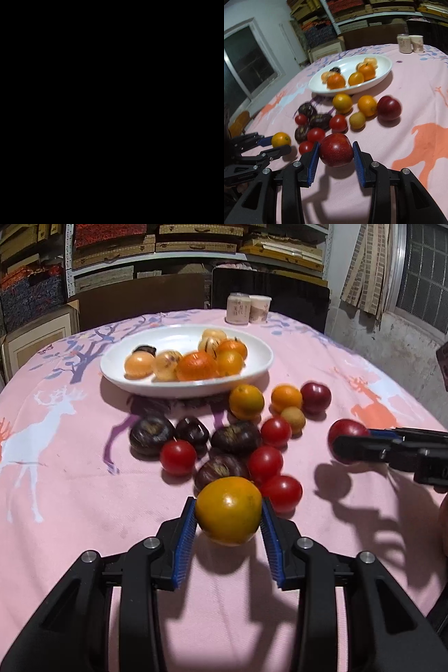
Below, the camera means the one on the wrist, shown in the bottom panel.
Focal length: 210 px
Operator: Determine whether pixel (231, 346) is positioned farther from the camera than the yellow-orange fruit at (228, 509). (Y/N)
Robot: Y
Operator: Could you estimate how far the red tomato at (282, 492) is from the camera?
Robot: approximately 14.1 cm
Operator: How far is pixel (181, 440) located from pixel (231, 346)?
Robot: approximately 17.9 cm
